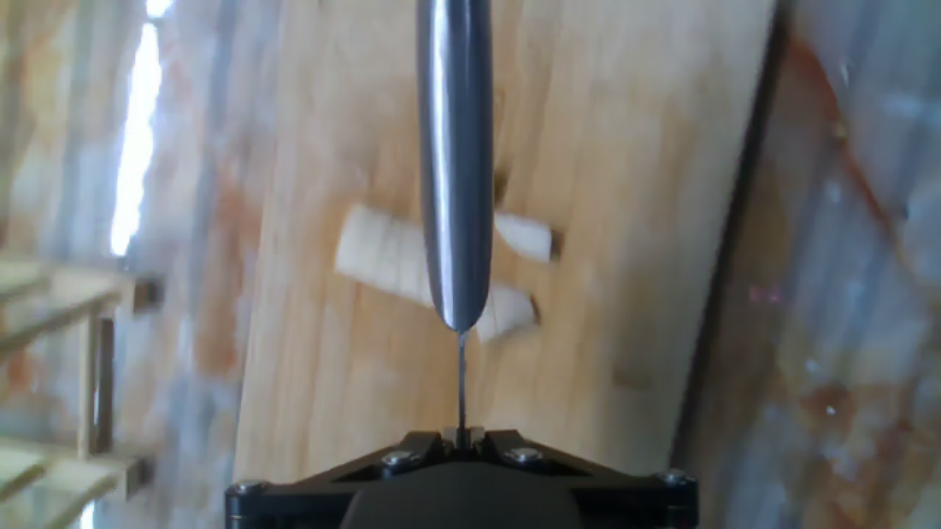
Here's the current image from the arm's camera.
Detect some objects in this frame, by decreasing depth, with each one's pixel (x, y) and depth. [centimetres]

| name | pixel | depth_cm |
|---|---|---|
| wooden rack | [87, 299] | 38.1 |
| white food piece | [530, 238] | 33.4 |
| white food piece | [377, 249] | 33.2 |
| wooden cutting board | [619, 124] | 32.6 |

